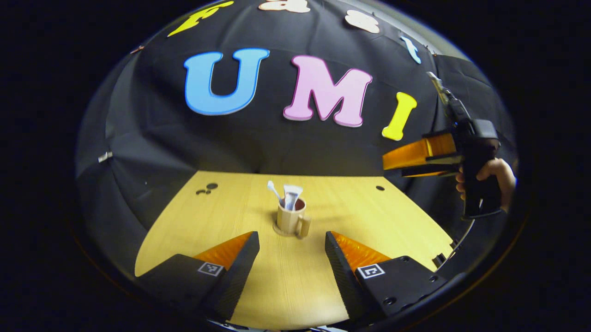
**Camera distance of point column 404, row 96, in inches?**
20.0 in.

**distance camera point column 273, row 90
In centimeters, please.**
46.4 cm.

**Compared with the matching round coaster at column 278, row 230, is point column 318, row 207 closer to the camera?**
No.

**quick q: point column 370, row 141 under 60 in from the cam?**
Yes.

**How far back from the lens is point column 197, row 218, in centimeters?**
38.1 cm.

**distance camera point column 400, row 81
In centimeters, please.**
47.2 cm.

